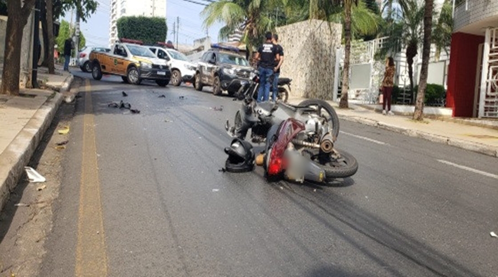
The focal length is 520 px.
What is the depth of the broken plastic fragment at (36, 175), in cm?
593.4
